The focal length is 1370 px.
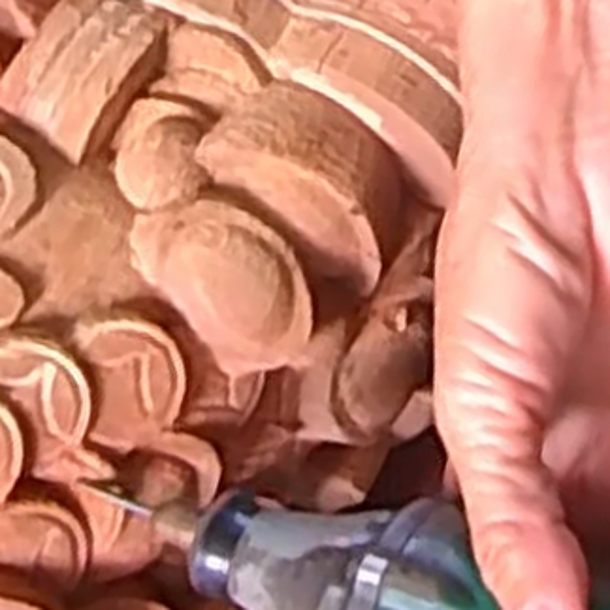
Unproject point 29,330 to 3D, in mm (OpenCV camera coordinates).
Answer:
(-68, 6, 355)

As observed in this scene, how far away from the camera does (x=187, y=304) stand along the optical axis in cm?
36.2

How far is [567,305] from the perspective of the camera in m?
0.293

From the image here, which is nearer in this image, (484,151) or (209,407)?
(484,151)

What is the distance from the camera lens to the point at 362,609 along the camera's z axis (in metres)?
0.298

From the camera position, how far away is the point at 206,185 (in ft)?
1.222

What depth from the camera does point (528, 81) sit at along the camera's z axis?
0.999ft

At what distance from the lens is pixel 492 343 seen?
0.289 meters

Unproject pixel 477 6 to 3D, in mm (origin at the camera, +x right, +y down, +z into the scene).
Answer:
(40, -70, 317)

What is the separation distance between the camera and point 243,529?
1.079ft

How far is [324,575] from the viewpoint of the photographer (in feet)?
1.021

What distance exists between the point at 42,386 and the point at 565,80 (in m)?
0.151

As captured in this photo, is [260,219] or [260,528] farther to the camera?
[260,219]

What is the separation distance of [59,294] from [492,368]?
127 mm

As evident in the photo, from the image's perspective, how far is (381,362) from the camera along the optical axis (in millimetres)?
396

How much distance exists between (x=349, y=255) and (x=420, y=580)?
0.112 meters

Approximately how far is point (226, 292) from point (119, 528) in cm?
6.7

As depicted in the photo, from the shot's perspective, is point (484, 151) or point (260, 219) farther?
point (260, 219)

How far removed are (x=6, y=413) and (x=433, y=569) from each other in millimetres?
119

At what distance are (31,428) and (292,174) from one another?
0.092m

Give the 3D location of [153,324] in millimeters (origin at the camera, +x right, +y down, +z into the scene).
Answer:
(-39, 5, 363)
